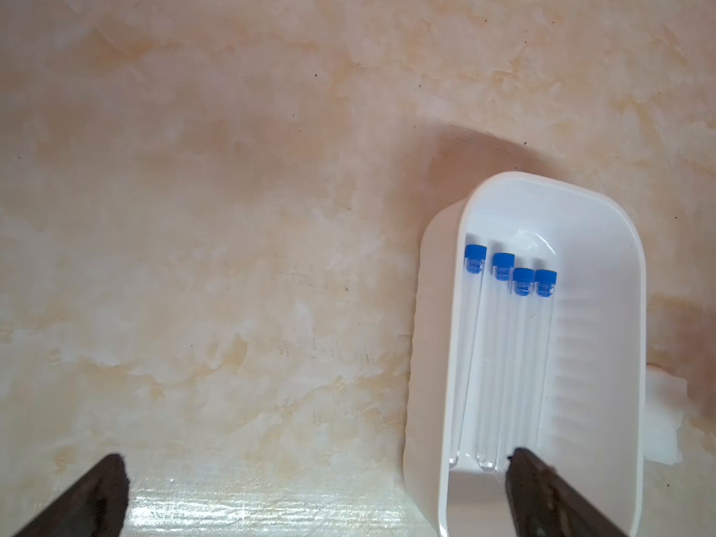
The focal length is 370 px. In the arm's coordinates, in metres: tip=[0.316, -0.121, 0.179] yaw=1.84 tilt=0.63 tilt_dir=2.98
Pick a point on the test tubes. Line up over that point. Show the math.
Test tubes: pixel (498, 358)
Going straight down, the gripper lands at: (238, 361)
Error right in the image ≈ 0.212 m
Error up in the image ≈ -0.007 m
Image right, in the arm's axes = (cos(yaw), sin(yaw)) = (cos(1.84), sin(1.84)) = (-0.266, 0.964)
Image up, in the arm's axes = (-sin(yaw), cos(yaw)) = (-0.964, -0.266)
Move = error right × image right + error up × image up = 0.212 × (-0.266, 0.964) + (-0.007) × (-0.964, -0.266) = (-0.050, 0.206) m
Goal = tip + move = (0.316, -0.121) + (-0.050, 0.206) = (0.266, 0.085) m
Distance to move = √((-0.050)² + 0.206²) = 0.212 m
Lined up already (within 0.02 m)? 0.212 ≥ 0.02, so no
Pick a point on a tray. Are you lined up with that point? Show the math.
Tray: pixel (640, 334)
Going straight down, the gripper lands at: (238, 361)
Error right in the image ≈ 0.279 m
Error up in the image ≈ 0.015 m
Image right, in the arm's axes = (cos(yaw), sin(yaw)) = (cos(1.84), sin(1.84)) = (-0.266, 0.964)
Image up, in the arm's axes = (-sin(yaw), cos(yaw)) = (-0.964, -0.266)
Move = error right × image right + error up × image up = 0.279 × (-0.266, 0.964) + 0.015 × (-0.964, -0.266) = (-0.089, 0.265) m
Goal = tip + move = (0.316, -0.121) + (-0.089, 0.265) = (0.227, 0.144) m
Distance to move = √((-0.089)² + 0.265²) = 0.280 m
Lined up (within 0.02 m)? 0.280 ≥ 0.02, so no
